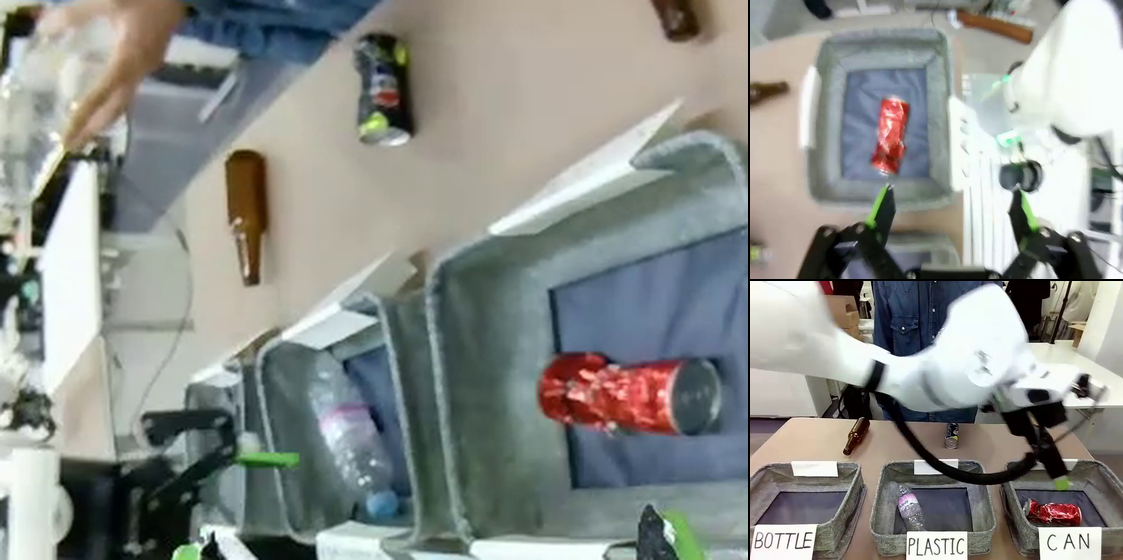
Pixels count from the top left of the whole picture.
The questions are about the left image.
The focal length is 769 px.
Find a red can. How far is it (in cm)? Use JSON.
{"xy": [631, 390], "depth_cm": 48.4}
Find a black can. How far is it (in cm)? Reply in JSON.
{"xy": [384, 83], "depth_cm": 73.5}
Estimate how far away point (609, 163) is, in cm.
42.8
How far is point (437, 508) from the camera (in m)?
0.628
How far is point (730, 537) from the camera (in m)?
0.398
